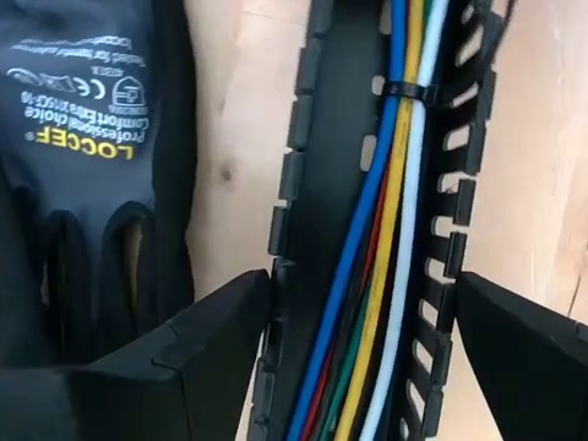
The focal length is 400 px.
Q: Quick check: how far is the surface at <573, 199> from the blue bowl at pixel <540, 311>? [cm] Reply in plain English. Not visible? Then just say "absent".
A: absent
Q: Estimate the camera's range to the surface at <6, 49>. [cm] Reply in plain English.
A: The depth is 12.8 centimeters.
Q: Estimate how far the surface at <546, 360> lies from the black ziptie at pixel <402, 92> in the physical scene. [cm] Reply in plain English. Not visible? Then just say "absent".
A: About 7.8 centimeters.
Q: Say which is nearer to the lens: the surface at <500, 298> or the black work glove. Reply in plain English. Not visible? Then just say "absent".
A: Pretty sure it's the surface at <500, 298>.
